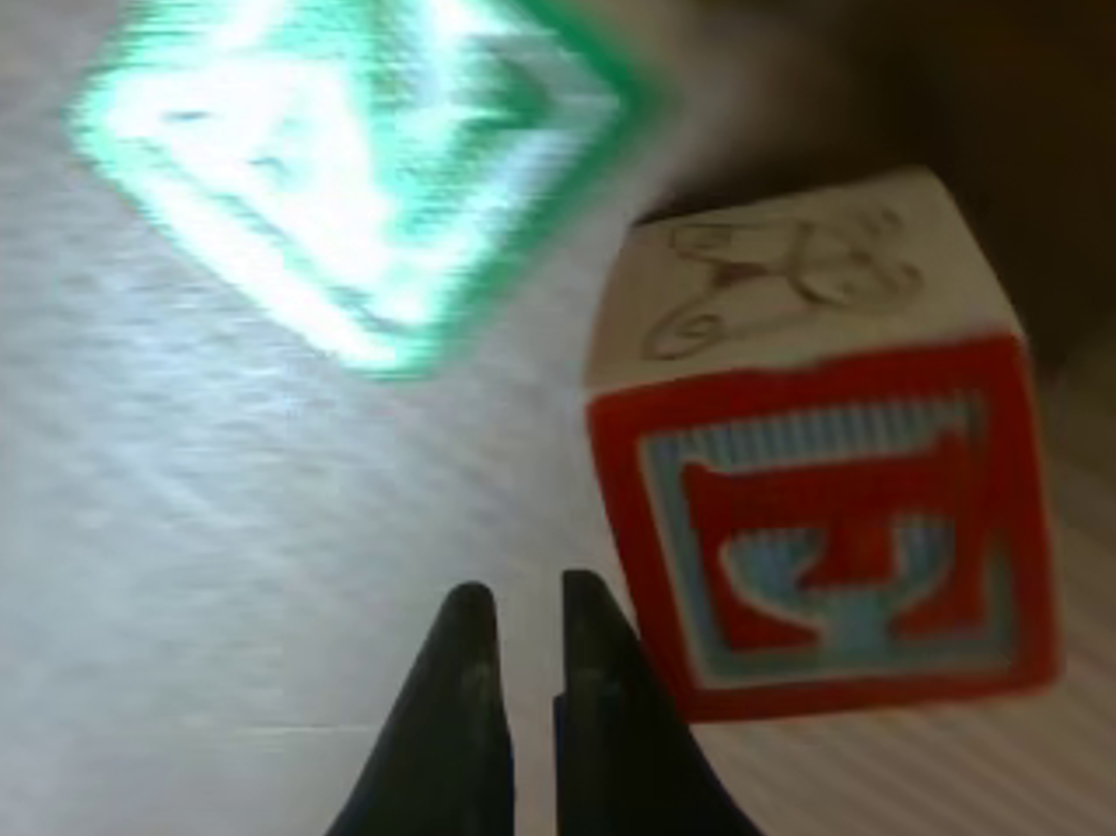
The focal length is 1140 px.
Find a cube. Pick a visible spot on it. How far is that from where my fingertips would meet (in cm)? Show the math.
Where the fingertips would meet: pixel (494, 673), depth ~ 9.5 cm
Cube: pixel (806, 369), depth ~ 7.2 cm
Ahead = object depth - fingertip depth = 7.2 - 9.5 = -2.3 cm
Right of the fingertips ~ 2.0 cm
Down from the fingertips ~ -2.8 cm
Distance = sqrt(ahead**2 + right**2 + down**2) = sqrt((-2.3)**2 + 2.0**2 + (-2.8)**2) = 4.1 cm
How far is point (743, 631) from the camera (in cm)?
8.1
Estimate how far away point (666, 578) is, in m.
0.080
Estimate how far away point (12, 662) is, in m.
0.139
